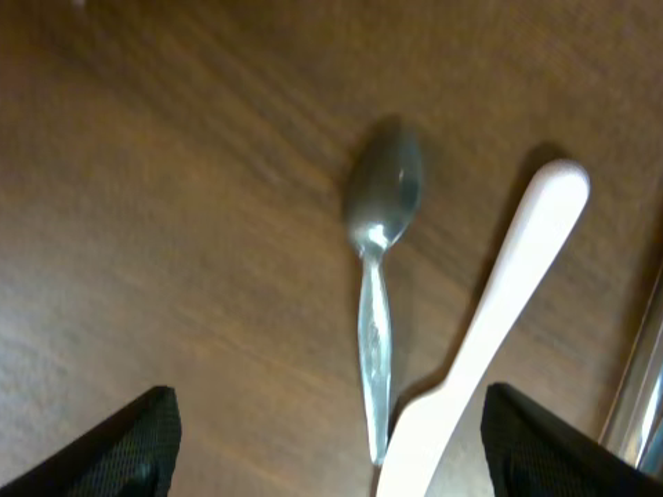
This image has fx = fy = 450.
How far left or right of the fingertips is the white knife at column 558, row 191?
83 millimetres to the right
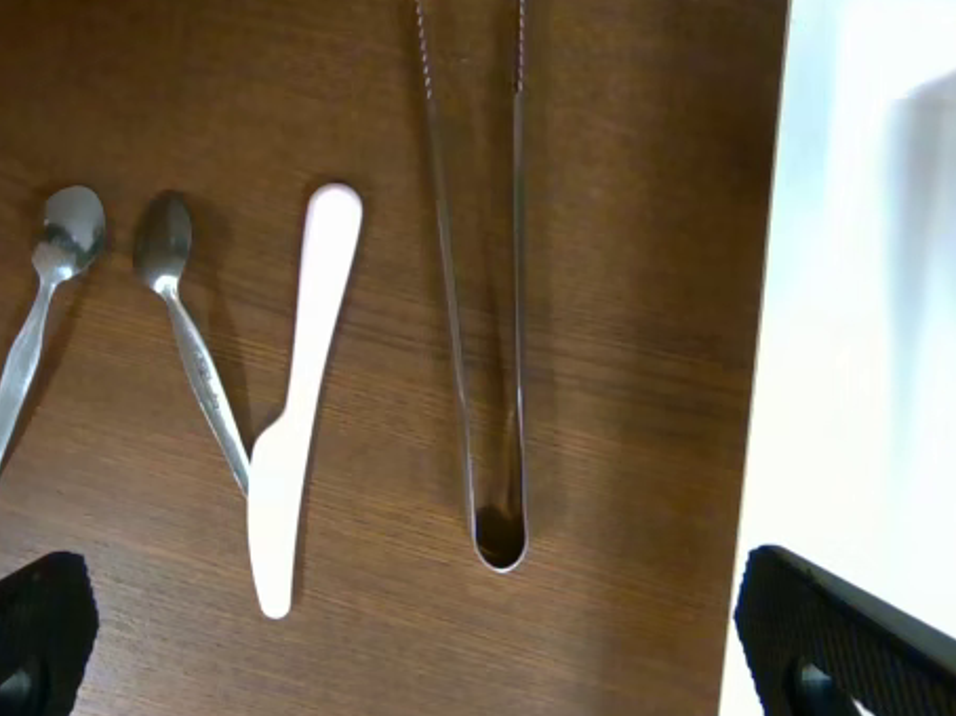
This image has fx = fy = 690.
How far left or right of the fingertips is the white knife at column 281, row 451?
56 millimetres to the left
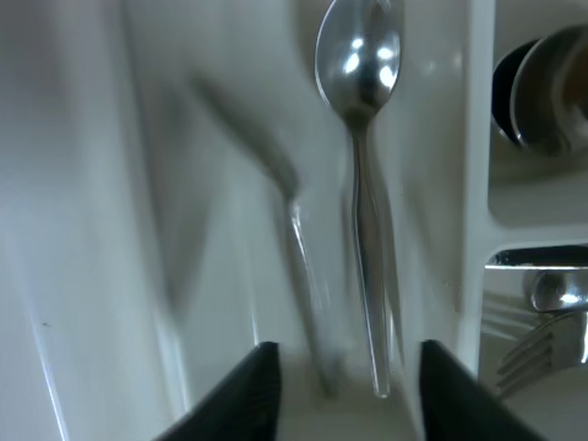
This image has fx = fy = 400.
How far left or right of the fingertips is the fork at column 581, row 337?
98 millimetres to the right
